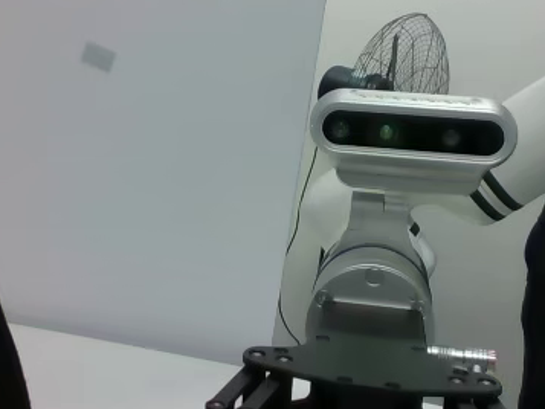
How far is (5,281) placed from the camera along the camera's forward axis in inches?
34.57

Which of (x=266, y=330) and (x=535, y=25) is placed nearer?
(x=266, y=330)

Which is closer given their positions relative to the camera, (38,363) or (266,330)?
(38,363)

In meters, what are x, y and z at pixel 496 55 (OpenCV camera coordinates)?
(0.534, -0.356, 2.246)

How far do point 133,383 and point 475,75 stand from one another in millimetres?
1678

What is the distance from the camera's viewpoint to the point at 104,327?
876mm

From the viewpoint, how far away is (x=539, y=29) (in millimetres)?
2230

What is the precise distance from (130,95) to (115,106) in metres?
0.018

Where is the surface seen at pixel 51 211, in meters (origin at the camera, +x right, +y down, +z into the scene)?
(-0.208, 0.007, 0.868)

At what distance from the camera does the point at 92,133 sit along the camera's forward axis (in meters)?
0.855

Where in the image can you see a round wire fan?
[403, 58]

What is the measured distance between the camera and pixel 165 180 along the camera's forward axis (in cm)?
85.5

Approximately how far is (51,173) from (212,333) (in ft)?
0.700

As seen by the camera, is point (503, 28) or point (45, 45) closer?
point (45, 45)

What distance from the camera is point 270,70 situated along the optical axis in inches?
32.90

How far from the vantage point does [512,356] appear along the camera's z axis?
2153mm

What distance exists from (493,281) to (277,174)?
139.5cm

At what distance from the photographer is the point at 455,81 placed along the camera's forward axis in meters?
2.280
